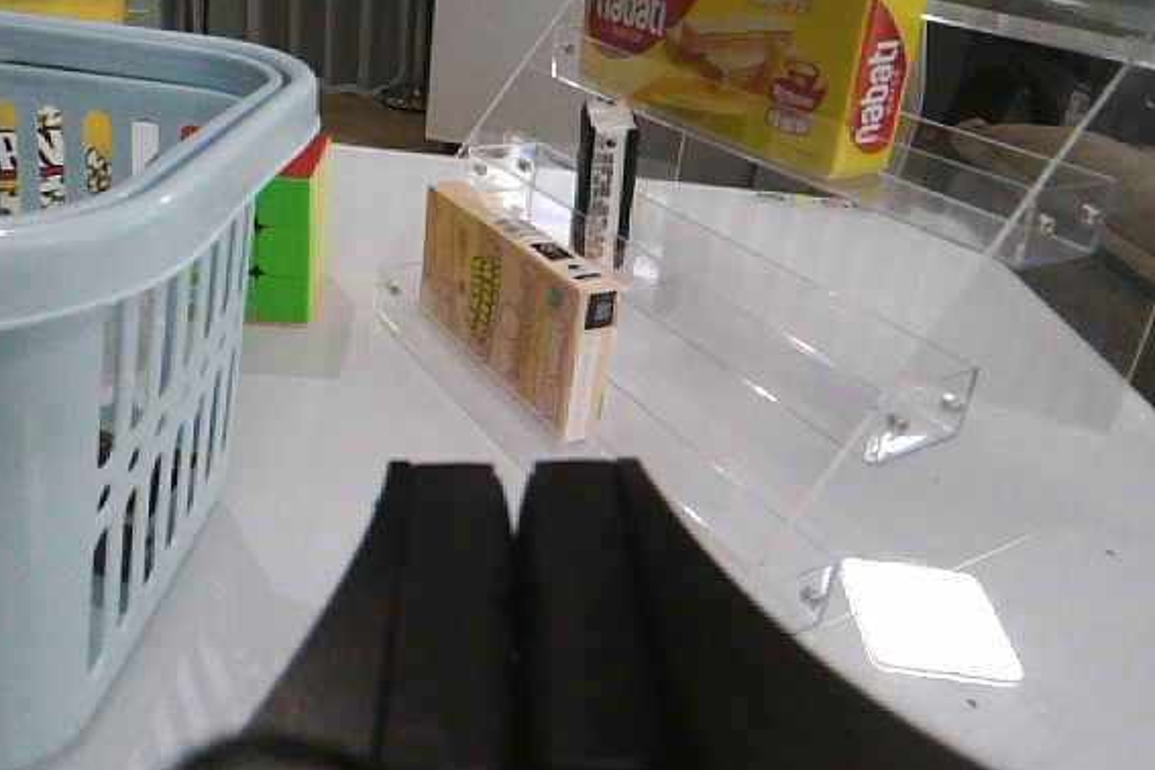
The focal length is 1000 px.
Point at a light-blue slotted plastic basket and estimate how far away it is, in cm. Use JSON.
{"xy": [47, 269], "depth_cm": 20.6}
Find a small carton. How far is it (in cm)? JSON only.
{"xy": [518, 298], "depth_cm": 49.6}
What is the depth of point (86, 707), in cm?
29.9
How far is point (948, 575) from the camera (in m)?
0.427
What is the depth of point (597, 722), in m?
0.078
